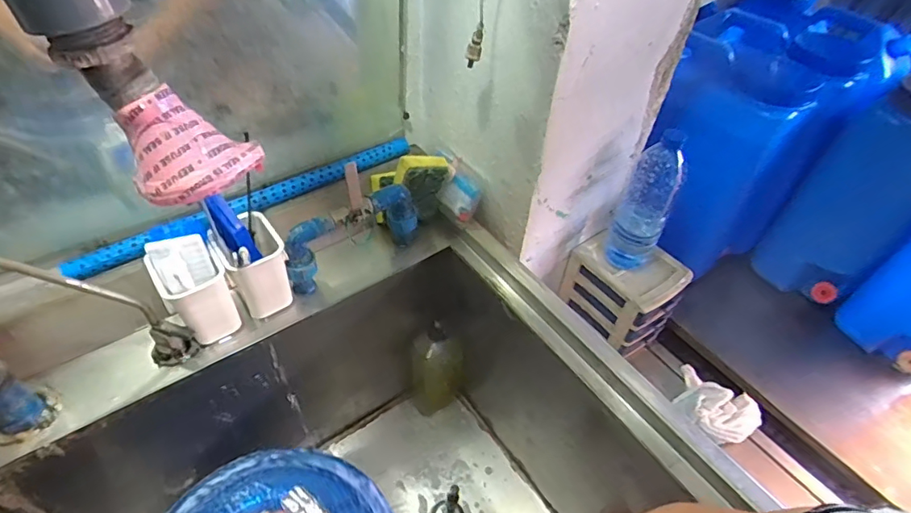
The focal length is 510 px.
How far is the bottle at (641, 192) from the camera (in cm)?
79.5
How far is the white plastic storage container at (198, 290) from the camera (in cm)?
62.8
